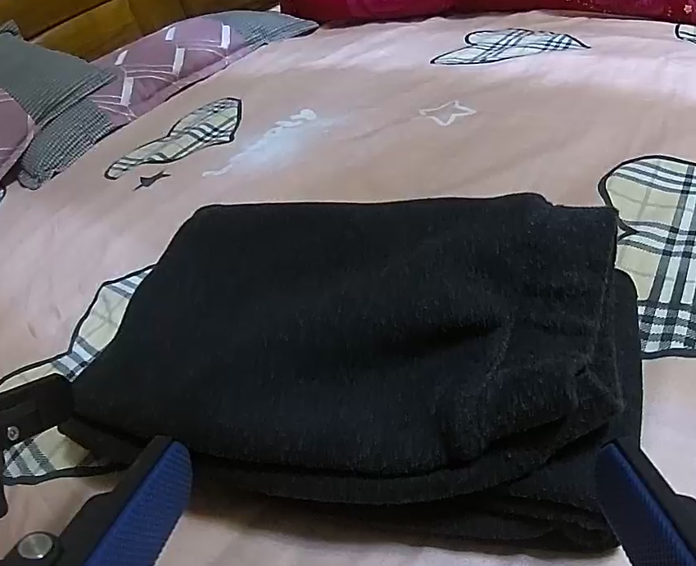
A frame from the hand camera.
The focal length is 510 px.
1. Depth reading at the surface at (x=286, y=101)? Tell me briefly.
Somewhere near 58.8 centimeters.
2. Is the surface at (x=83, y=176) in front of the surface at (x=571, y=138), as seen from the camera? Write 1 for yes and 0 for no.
0
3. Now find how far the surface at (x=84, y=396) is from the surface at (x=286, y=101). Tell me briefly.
Best guess: 47.2 centimeters.
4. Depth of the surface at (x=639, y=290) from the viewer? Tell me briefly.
Maybe 23.5 centimeters.
